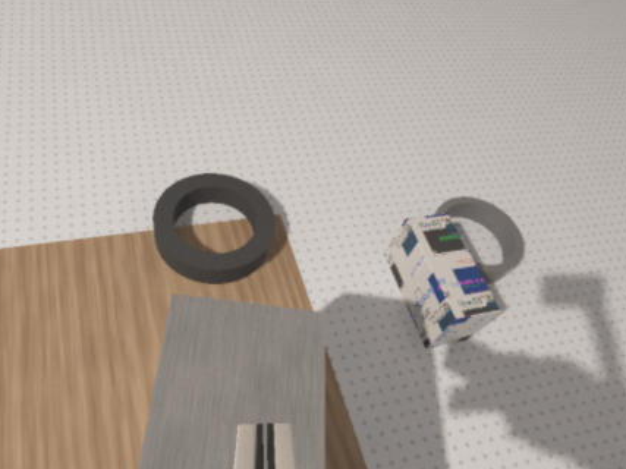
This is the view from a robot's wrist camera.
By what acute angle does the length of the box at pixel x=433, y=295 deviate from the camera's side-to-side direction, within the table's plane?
72°.

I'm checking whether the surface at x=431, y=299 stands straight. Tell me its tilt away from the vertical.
0°.

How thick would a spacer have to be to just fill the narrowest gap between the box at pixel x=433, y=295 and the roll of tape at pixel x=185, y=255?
11.2cm.

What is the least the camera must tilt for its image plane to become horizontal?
39°.

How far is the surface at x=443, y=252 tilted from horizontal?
0°.

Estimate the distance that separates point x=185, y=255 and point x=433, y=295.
21.2cm.

